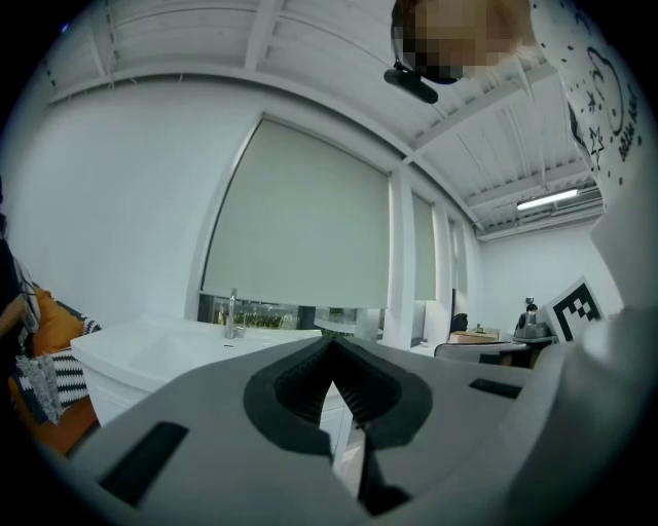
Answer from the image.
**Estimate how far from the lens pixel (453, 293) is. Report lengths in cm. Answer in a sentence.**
In camera coordinates, pixel (453, 293) has a depth of 231.2 centimeters.

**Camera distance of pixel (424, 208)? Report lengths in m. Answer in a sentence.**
Pixel (424, 208) has a depth from the camera of 2.018 meters.

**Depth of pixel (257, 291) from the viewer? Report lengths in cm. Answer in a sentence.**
From the viewpoint of this photo, pixel (257, 291) is 93.0 centimeters away.

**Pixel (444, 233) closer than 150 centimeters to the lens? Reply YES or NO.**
NO

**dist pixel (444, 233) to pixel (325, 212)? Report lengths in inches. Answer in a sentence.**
Going straight from pixel (444, 233) to pixel (325, 212) covers 72.6 inches.

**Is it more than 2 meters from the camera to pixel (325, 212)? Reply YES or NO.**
NO

